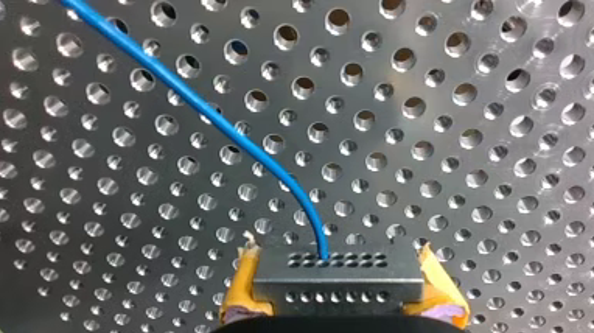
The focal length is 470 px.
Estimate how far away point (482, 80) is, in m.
0.181
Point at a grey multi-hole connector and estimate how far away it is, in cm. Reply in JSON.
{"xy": [361, 283], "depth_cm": 11.3}
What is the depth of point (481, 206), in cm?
21.5
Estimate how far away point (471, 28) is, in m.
0.171
